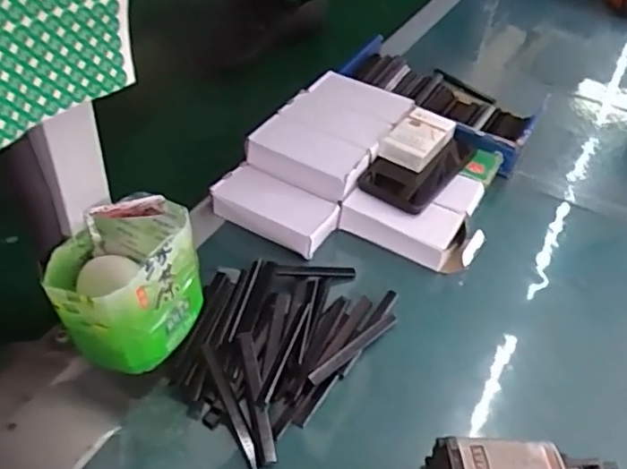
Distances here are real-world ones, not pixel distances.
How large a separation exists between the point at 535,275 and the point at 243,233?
0.325 metres

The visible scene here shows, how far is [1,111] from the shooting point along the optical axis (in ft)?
1.063

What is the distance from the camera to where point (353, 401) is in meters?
0.504

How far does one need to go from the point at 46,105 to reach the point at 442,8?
1030 mm

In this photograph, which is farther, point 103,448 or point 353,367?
point 353,367

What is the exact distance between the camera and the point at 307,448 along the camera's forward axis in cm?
47.0

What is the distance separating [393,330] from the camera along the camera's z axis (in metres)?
0.559

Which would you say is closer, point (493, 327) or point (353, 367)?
point (353, 367)

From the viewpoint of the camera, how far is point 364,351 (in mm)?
537

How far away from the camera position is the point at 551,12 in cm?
146.8

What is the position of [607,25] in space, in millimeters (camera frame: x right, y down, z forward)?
(629, -447, 1275)

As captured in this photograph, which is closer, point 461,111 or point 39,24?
point 39,24

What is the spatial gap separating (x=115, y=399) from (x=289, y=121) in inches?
14.21

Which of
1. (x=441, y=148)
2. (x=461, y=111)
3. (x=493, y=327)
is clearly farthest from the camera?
(x=461, y=111)

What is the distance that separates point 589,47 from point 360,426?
113.9 centimetres

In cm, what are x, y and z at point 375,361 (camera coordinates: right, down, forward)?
(5.5, 11.3, 53.2)

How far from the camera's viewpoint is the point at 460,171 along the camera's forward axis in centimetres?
70.2

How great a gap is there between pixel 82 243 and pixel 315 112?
13.62 inches

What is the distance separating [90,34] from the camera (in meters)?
0.371

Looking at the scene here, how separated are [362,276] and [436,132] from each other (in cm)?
21.6

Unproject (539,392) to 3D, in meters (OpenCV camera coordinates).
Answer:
(0.220, 0.154, 0.581)

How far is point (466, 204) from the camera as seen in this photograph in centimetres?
66.6

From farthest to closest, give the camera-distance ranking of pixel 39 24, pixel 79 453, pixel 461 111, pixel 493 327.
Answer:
pixel 461 111, pixel 493 327, pixel 79 453, pixel 39 24
